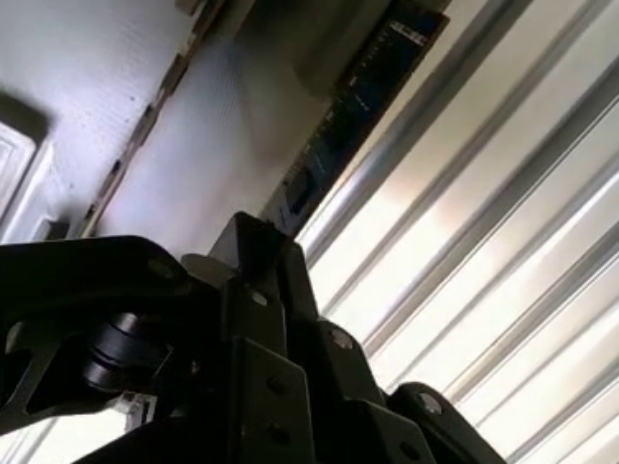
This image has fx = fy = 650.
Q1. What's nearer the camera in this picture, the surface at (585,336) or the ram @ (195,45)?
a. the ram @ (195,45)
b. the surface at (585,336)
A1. a. the ram @ (195,45)

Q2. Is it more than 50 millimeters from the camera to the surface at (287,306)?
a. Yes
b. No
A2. a. Yes

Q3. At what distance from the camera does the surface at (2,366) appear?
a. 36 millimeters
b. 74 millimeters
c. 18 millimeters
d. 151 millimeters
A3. b. 74 millimeters

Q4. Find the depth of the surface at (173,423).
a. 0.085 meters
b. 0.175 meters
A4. a. 0.085 meters

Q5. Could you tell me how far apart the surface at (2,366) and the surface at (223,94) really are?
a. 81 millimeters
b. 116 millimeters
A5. b. 116 millimeters

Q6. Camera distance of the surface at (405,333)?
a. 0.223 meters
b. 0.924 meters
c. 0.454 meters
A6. a. 0.223 meters

